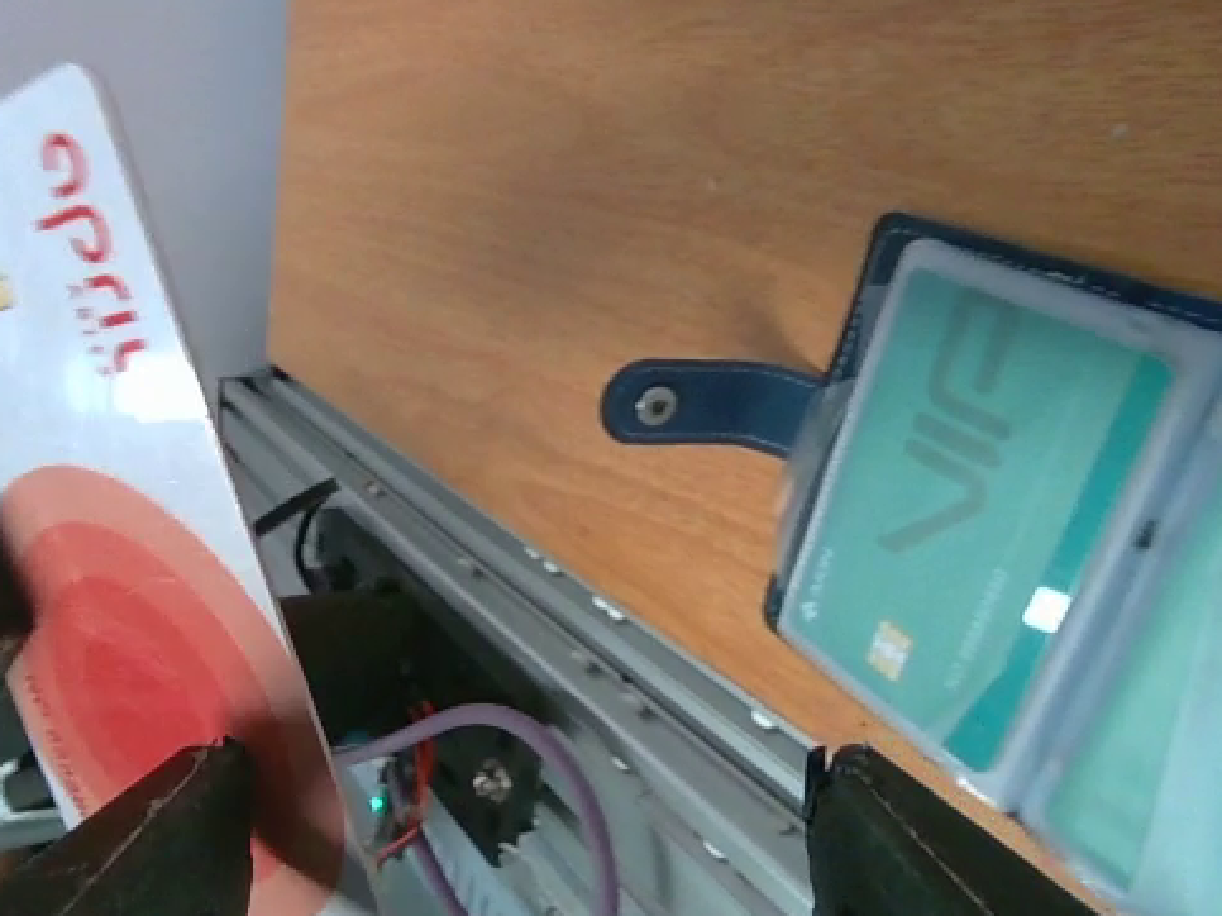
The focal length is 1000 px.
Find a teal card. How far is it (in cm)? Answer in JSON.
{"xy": [987, 454], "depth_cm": 18.3}
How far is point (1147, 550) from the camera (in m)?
0.16
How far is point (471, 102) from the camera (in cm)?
36.9
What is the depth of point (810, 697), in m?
0.24
